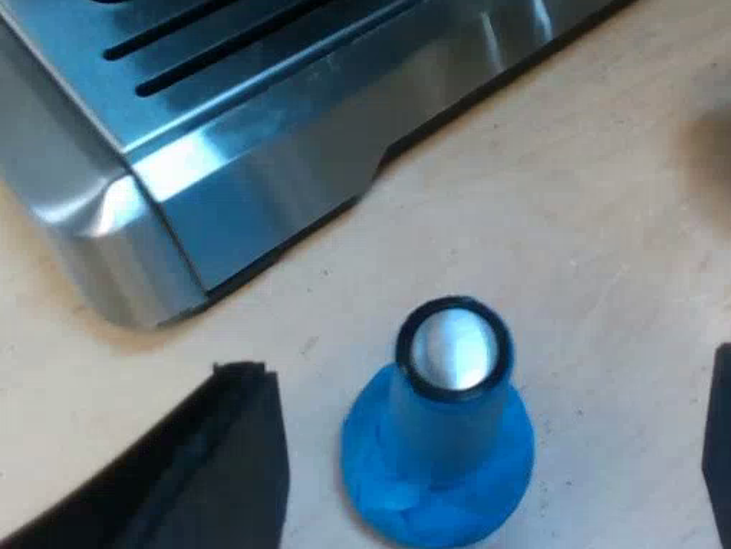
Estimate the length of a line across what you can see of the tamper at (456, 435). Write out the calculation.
Actual size ≈ 4.9 cm
Edges: (369, 380), (529, 481)
Size in pixels = √((529 - 369)² + (481 - 380)²) = 189 px
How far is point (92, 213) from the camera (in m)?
0.21
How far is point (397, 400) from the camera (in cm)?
18.6
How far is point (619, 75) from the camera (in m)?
0.32
